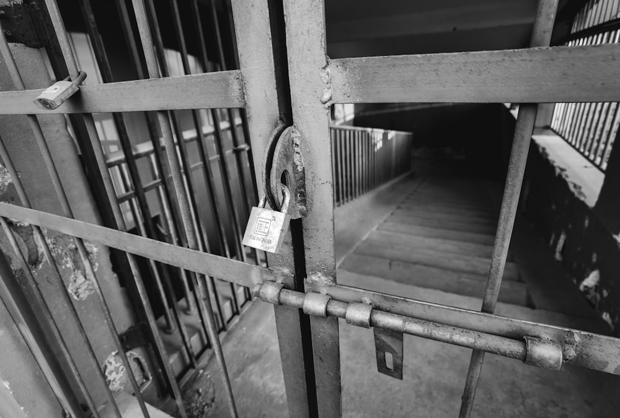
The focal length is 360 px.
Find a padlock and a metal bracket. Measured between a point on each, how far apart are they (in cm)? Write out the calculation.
Padlock: pixel (268, 225), depth ≈ 40.3 cm
Metal bracket: pixel (286, 167), depth ≈ 42.7 cm
Gap across the image ≈ 7.1 cm
Depth gap = 42.7 − 40.3 = 2.4 cm
Straight-line distance = √(gap across the image² + depth gap²) = √(7.1² + 2.4²) = 7.5 cm
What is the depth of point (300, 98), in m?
0.41
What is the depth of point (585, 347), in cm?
36.5
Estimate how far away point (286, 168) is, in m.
0.43
